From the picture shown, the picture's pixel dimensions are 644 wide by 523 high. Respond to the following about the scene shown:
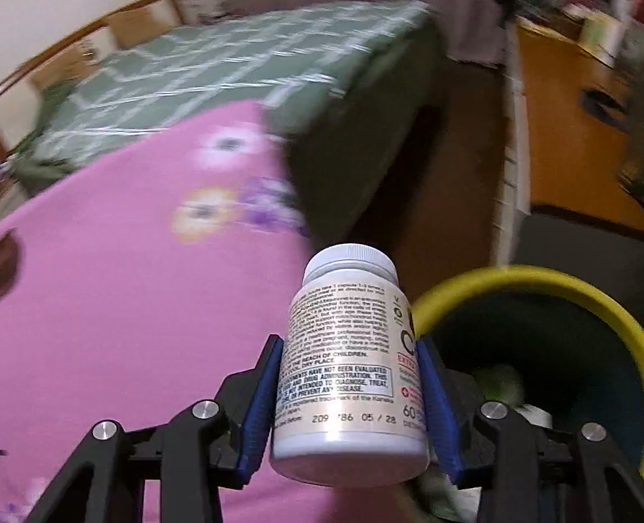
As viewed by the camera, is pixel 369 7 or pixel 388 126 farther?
pixel 369 7

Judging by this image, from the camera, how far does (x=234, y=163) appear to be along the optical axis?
30.3cm

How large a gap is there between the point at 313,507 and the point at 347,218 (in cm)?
84.8

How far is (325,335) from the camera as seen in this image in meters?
0.101

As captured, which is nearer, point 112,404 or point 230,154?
point 112,404

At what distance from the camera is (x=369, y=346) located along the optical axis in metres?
0.097

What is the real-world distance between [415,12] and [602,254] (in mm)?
1542

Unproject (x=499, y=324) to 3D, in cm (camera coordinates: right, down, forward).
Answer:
(14.9, 5.4, 26.3)

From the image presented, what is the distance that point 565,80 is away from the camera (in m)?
0.732

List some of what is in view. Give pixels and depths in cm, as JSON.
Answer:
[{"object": "white pill bottle", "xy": [345, 369], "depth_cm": 9.1}, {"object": "yellow-rimmed bin", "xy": [633, 341], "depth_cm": 18.3}]

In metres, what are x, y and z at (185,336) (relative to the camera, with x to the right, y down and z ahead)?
(-0.086, 0.047, 0.204)

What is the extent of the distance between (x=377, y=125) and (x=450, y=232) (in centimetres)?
49.1

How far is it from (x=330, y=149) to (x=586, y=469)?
2.707 feet

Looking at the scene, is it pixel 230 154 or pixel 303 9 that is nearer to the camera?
pixel 230 154

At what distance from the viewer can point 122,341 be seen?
20.9 centimetres

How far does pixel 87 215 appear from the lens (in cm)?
31.1

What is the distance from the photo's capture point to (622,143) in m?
0.508

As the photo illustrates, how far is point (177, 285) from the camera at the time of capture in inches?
9.09
